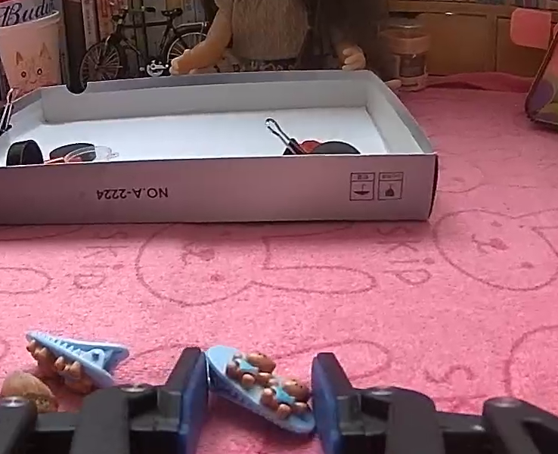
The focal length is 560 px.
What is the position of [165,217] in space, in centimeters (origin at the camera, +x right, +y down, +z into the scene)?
(-5.8, -0.5, 28.4)

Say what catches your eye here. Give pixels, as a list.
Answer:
- small brown nut (29, 390)

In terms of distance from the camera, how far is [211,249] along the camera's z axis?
0.864 ft

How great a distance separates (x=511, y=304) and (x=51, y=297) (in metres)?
0.191

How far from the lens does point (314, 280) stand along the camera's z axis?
23.8cm

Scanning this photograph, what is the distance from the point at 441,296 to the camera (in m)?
0.223

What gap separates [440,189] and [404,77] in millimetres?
259

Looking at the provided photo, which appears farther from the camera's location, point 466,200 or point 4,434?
point 466,200

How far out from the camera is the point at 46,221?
0.286 m

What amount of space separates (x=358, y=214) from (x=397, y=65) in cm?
31.4

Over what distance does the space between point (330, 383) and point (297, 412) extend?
3.2 centimetres

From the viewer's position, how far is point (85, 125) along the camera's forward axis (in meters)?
0.474

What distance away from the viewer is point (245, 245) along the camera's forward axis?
0.267 meters

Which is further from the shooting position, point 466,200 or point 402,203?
point 466,200

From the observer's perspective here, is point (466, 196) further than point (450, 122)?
No

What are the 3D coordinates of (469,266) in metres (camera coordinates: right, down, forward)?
(0.086, 0.018, 0.244)

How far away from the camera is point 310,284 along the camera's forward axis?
23.6 cm

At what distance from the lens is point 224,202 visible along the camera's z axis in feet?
0.920
